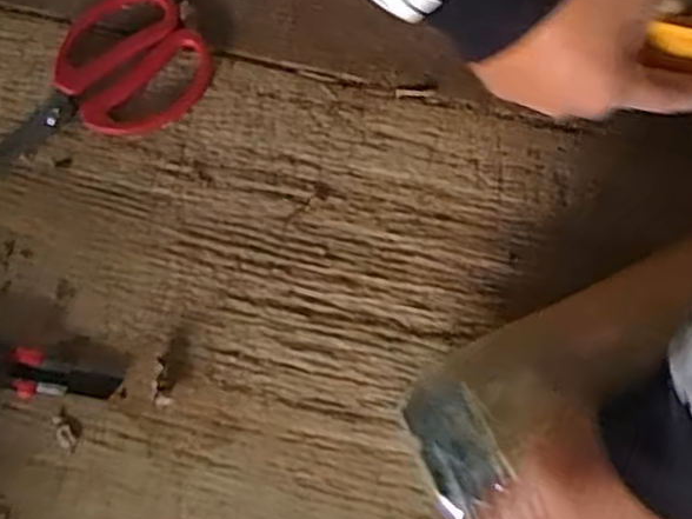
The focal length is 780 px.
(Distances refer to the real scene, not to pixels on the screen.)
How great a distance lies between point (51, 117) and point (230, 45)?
0.435 feet

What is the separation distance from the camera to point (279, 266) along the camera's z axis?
521mm

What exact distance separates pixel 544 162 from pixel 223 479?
0.30 meters

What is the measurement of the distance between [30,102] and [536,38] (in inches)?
13.59

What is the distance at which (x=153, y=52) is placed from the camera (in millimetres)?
527

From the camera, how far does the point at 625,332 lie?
0.41 m

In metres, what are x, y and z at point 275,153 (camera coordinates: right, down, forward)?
(-0.049, -0.073, 0.530)

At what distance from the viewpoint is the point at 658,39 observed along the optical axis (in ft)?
1.27

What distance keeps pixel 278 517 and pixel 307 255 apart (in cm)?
16.7

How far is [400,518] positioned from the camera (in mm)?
502

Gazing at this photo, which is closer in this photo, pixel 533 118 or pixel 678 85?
pixel 678 85

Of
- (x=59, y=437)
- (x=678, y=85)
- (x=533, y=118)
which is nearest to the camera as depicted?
(x=678, y=85)

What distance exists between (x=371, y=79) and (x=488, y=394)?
0.24m

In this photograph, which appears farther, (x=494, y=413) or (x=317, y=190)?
(x=317, y=190)

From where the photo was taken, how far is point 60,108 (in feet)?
1.70

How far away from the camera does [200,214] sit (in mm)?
522

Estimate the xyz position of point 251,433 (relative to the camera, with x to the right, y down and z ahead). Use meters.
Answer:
(-0.061, 0.112, 0.505)

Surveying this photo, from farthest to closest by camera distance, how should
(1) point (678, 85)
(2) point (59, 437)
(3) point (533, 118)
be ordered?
(3) point (533, 118) → (2) point (59, 437) → (1) point (678, 85)

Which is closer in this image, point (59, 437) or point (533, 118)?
point (59, 437)

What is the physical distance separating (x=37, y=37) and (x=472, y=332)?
1.190 ft

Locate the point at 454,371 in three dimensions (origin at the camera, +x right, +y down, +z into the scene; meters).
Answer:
(0.059, 0.061, 0.434)

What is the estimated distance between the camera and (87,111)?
519mm

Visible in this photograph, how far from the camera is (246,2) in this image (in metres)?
0.54
